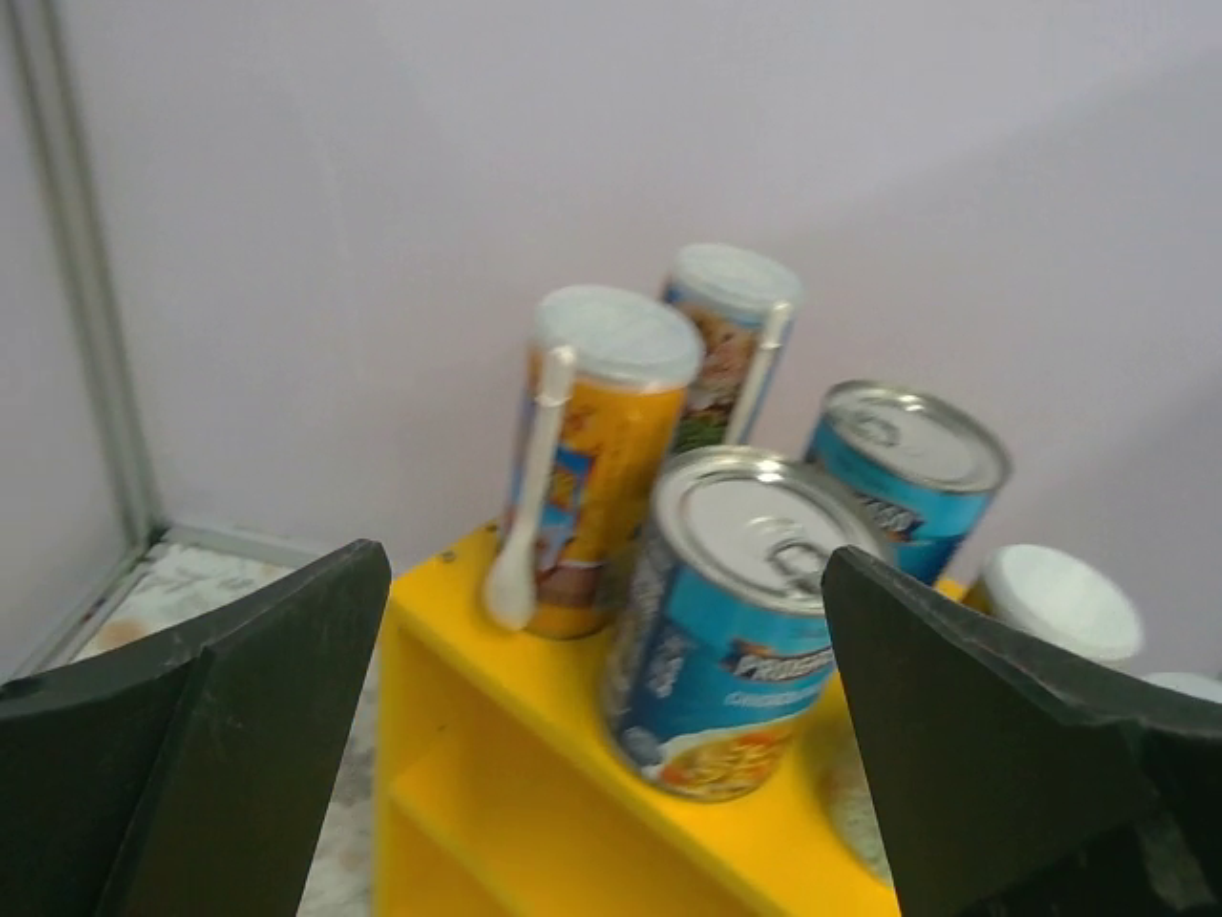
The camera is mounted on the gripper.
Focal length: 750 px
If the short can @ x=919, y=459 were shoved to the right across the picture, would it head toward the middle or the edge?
The edge.

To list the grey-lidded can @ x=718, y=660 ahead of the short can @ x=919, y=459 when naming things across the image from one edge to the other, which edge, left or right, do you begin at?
Left.

